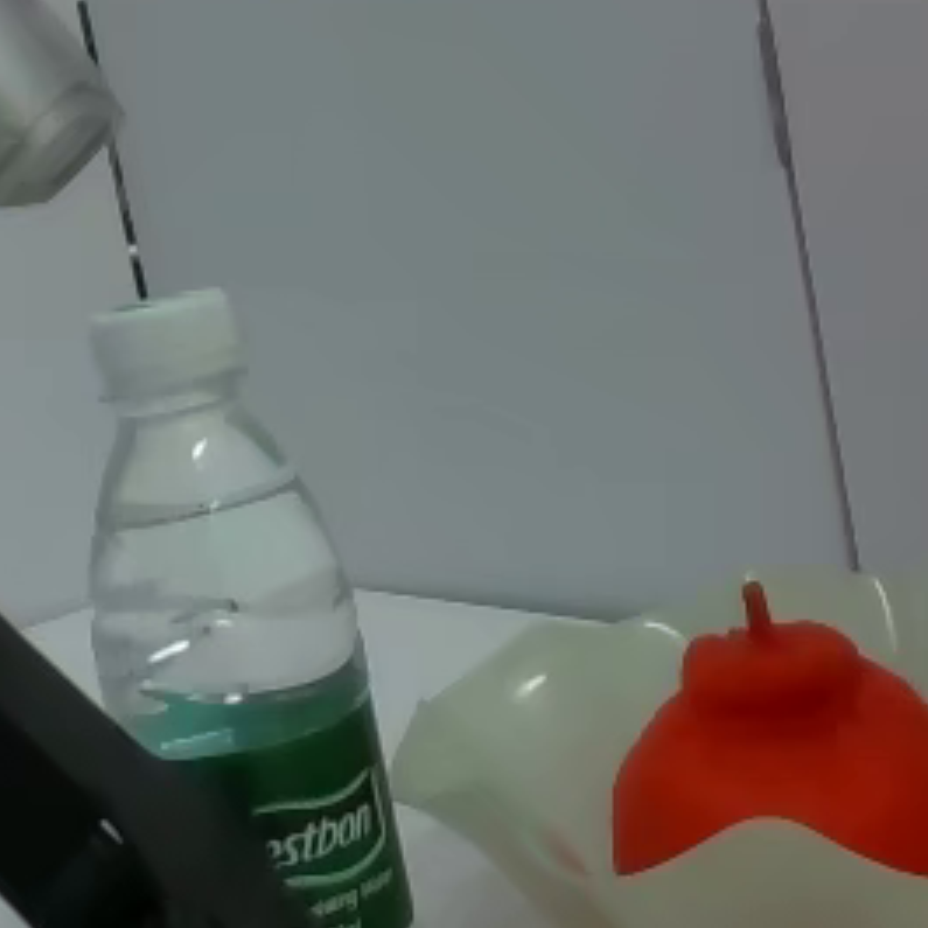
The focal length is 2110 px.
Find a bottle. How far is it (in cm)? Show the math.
Location: (250, 681)
Opposite edges: (99, 666), (355, 607)
Apparent size = √((355 − 99)² + (666 − 607)²) = 263 px
Actual size ≈ 5.8 cm
Depth = focal length × actual size ÷ apparent size = 2110 × 5.8 ÷ 263 = 46.5 cm
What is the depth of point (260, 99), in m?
0.913
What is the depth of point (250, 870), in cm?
37.3
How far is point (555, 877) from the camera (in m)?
0.452
